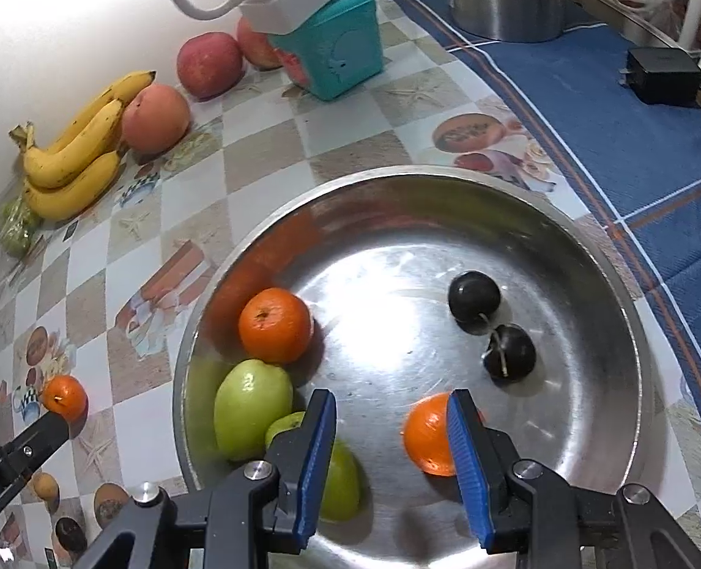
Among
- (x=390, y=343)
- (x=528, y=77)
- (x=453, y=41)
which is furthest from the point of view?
(x=453, y=41)

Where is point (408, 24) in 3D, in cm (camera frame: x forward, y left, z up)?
(33.1, -5.4, 28.2)

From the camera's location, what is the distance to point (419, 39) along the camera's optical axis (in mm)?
313

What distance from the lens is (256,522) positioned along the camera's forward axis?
6.3cm

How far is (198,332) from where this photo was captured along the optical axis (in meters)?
0.195

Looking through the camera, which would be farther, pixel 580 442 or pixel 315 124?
pixel 315 124

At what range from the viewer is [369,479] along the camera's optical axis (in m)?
0.170

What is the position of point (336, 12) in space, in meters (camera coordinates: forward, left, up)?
(0.224, 0.016, 0.201)

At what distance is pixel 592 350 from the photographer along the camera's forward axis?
15.4 centimetres

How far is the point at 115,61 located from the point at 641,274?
57.2 cm

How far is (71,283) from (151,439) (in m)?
0.196

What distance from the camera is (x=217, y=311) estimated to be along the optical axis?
20.2 cm

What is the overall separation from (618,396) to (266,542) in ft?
0.513

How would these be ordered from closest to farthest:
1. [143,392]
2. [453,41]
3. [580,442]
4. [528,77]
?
[580,442]
[143,392]
[528,77]
[453,41]

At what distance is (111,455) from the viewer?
21.5 centimetres

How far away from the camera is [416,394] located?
0.182 metres

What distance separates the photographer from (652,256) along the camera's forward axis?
172 mm

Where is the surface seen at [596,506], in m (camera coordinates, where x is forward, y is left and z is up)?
(0.058, -0.053, -0.048)

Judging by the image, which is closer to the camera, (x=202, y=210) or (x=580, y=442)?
(x=580, y=442)

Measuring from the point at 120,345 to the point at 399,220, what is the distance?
0.737 ft

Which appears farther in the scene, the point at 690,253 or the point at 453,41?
the point at 453,41

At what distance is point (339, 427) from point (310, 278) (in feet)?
0.288

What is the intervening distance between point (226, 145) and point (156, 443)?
245mm
